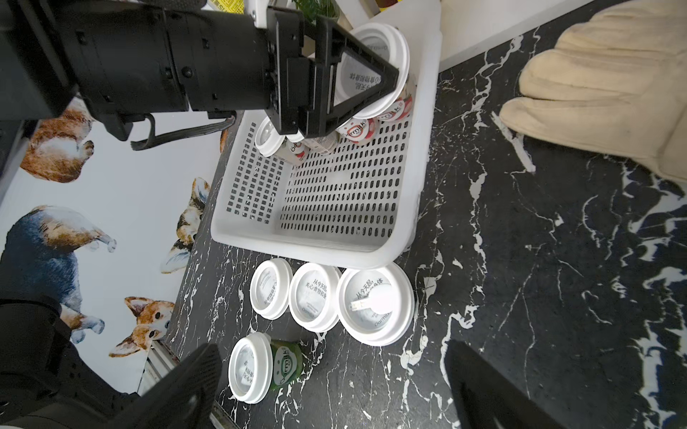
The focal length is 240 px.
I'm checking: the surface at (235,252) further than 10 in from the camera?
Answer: yes
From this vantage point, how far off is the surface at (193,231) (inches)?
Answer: 30.7 in
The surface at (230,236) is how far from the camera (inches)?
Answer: 13.9 in
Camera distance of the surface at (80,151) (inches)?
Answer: 23.3 in
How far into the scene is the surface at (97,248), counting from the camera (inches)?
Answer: 24.1 in
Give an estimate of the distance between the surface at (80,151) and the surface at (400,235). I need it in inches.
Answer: 31.7 in
